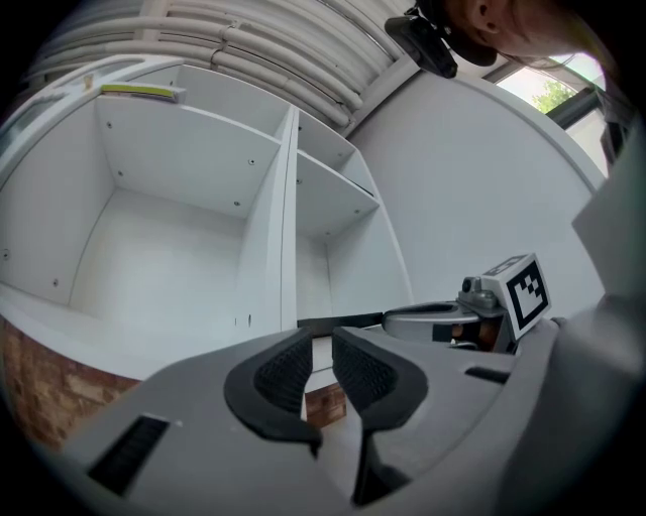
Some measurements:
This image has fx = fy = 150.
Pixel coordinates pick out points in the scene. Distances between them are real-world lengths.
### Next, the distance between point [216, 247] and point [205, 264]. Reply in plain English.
My estimate is 49 millimetres.

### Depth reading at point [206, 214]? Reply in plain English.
That's 322 millimetres.

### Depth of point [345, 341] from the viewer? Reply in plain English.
I'd estimate 91 millimetres.

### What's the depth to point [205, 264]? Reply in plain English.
Depth: 289 millimetres.

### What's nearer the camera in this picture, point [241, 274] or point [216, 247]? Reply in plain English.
point [241, 274]

